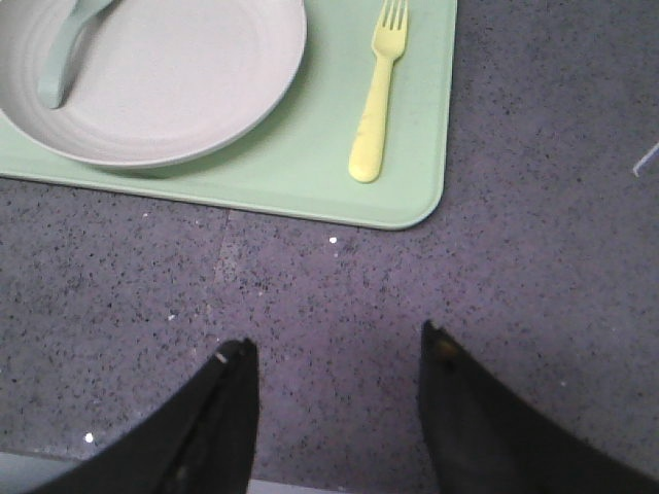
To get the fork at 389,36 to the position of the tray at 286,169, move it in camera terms 77 mm to the left, 108 mm down and 42 mm back.
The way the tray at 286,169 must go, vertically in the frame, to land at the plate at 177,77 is up.
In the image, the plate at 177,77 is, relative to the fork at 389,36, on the left.
